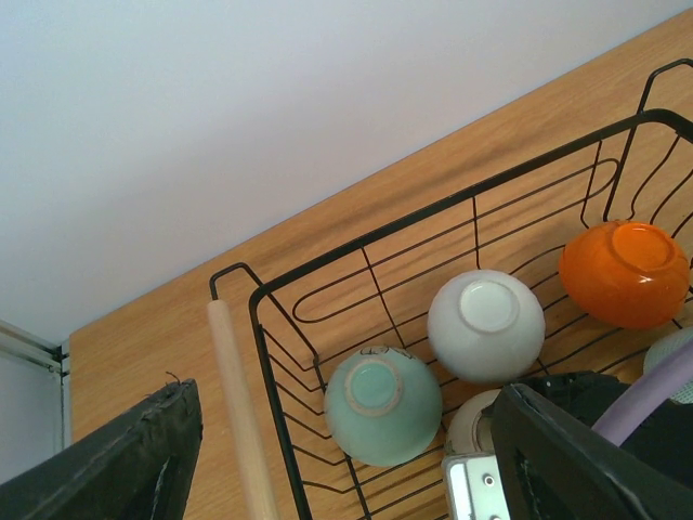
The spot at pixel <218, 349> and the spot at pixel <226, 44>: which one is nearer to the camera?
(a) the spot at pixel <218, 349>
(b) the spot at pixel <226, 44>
(a) the spot at pixel <218, 349>
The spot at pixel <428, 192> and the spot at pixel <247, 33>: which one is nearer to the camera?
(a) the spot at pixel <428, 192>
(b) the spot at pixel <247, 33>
(b) the spot at pixel <247, 33>
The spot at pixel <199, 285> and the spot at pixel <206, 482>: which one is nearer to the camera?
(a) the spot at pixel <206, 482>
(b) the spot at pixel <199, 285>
(a) the spot at pixel <206, 482>
